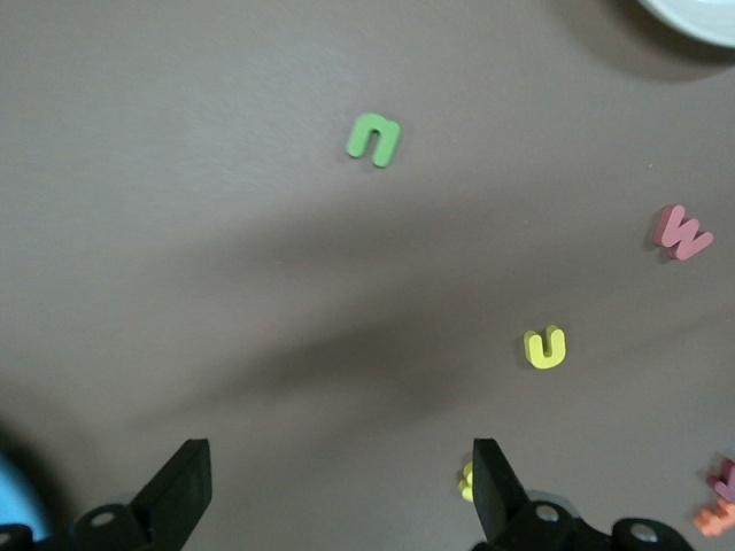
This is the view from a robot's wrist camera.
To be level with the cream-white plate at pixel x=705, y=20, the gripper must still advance 8.0 centimeters.
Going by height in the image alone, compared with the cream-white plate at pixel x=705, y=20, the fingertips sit lower.
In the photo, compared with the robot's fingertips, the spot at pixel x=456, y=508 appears lower.
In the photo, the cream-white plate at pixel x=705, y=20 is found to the right of the gripper.
